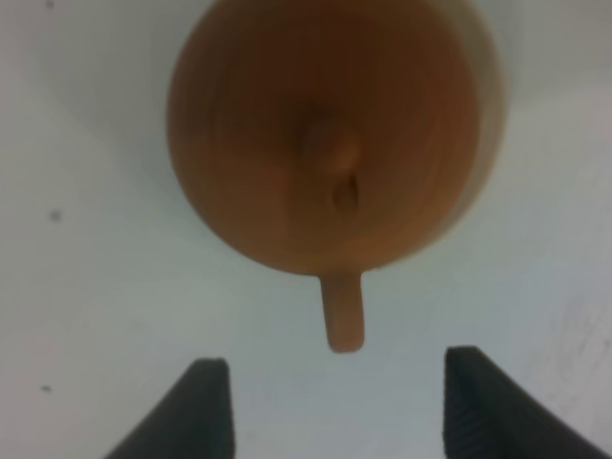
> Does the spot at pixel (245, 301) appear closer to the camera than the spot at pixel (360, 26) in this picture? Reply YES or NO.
NO
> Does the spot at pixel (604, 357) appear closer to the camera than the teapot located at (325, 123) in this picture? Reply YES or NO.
NO
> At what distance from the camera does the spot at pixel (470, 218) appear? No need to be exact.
Roughly 23 centimeters.
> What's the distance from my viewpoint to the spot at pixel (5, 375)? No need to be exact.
26 centimeters from the camera.
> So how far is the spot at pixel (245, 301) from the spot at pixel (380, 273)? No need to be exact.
Estimated: 5 centimeters.
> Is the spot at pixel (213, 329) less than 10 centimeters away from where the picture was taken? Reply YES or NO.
NO
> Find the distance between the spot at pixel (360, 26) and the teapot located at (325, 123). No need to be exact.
About 3 centimeters, straight-line.
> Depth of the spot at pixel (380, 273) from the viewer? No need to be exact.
I'd estimate 24 centimeters.
